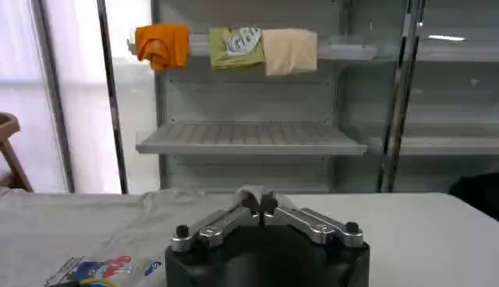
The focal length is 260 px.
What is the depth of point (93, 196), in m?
0.458
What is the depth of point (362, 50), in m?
0.943
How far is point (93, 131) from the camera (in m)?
1.584
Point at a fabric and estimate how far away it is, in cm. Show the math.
Position in the image: (161, 40)
Edges: (136, 47), (189, 47)
Span in pixels = 189 - 136 = 53 px
True span: about 18.0 cm
Depth = focal length * true span / span in pixels = 260 * 18.0 / 53 = 88.3 cm
